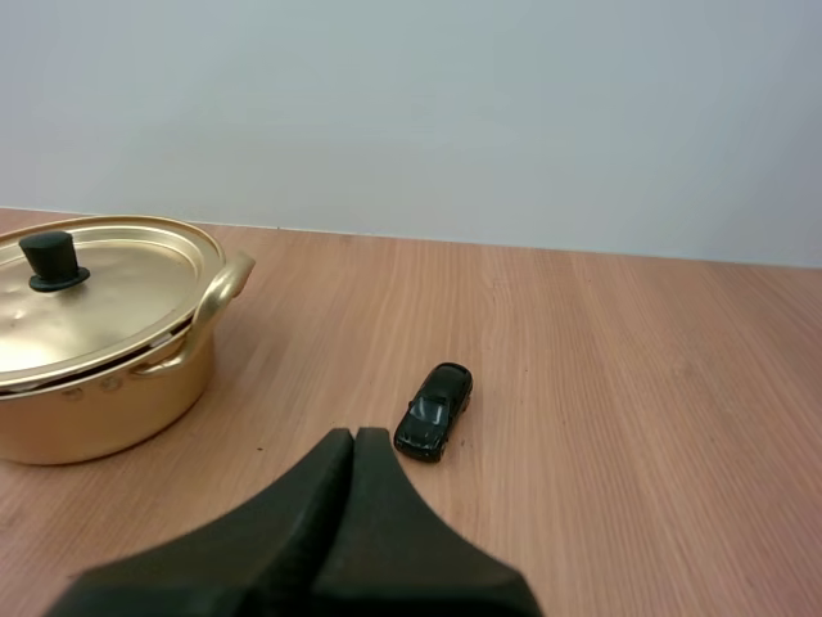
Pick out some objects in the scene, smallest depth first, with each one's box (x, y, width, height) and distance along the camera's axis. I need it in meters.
gold metal pot: [0, 217, 254, 247], 0.244 m
black toy car: [394, 362, 79, 99], 0.266 m

